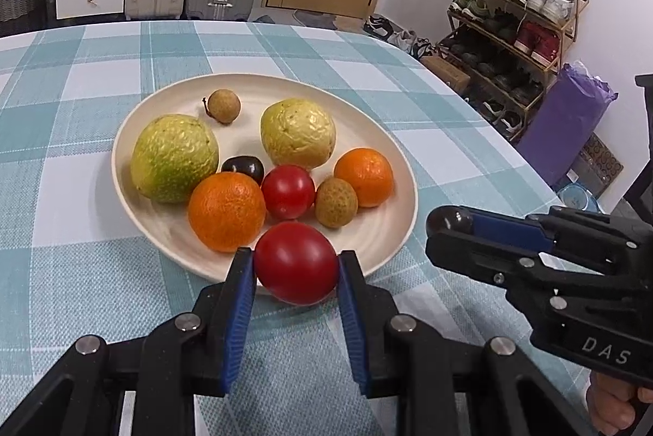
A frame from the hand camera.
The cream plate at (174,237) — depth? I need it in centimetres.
16.9 cm

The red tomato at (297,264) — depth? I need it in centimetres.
10.8 cm

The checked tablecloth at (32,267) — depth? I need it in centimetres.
13.3 cm

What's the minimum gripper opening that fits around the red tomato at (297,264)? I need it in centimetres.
3.2 cm

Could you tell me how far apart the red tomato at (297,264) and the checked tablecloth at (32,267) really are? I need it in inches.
5.7 in

